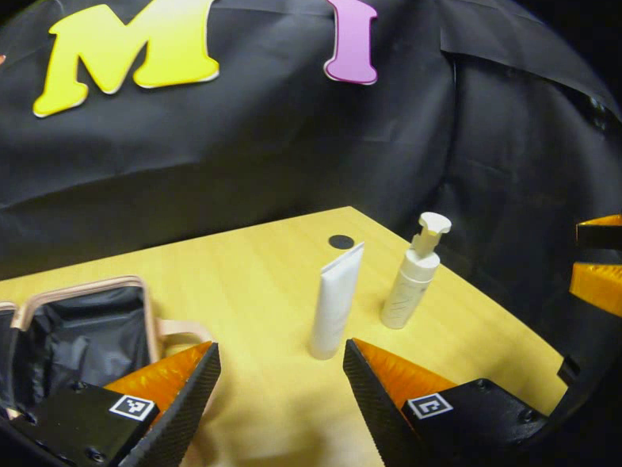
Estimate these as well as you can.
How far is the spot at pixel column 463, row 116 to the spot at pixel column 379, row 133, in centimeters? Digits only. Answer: 28.6
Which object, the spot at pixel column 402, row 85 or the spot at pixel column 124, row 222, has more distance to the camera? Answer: spot at pixel column 402, row 85
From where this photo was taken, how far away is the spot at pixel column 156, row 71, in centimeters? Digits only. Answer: 27.0
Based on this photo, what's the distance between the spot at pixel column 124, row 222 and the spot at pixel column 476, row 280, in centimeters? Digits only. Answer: 97.7
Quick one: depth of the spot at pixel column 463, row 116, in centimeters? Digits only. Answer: 54.8
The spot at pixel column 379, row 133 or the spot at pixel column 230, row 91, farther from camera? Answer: spot at pixel column 379, row 133
